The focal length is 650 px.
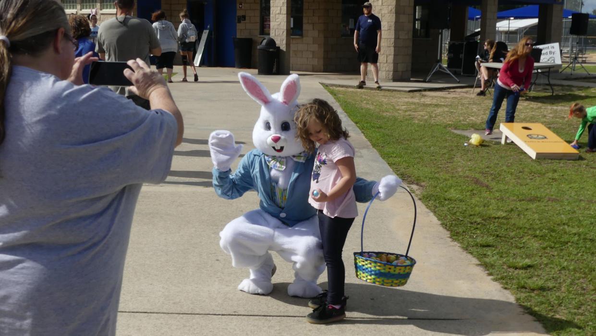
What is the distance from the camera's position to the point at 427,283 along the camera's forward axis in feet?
14.2

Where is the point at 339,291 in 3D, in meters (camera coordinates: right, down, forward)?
(0.24, 0.71, 3.73)

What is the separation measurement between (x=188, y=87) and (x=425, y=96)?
568 cm

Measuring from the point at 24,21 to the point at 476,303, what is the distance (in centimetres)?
315

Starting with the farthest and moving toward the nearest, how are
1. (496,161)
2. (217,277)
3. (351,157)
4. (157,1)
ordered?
(157,1) > (496,161) > (217,277) > (351,157)

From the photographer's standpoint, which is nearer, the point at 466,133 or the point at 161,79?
the point at 161,79

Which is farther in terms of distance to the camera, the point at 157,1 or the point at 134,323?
the point at 157,1

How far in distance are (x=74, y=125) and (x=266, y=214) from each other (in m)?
2.46

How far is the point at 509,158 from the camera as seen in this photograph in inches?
343

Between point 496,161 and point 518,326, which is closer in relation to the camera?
point 518,326

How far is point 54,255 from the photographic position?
5.93ft

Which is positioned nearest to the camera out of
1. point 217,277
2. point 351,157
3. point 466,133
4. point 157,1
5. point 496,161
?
point 351,157

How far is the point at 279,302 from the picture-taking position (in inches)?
158

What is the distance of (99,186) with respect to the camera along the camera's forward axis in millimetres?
1811

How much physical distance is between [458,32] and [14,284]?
26049 mm

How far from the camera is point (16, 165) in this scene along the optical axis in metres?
1.73

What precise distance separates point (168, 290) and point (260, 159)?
3.27 ft

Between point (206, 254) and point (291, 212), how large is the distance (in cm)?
100

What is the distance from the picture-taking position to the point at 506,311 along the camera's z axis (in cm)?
389

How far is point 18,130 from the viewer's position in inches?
67.5

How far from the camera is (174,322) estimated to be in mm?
3635

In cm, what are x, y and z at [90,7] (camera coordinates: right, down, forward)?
(-825, -636, 2591)

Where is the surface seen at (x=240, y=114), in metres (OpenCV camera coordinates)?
(-1.00, -0.94, 11.33)
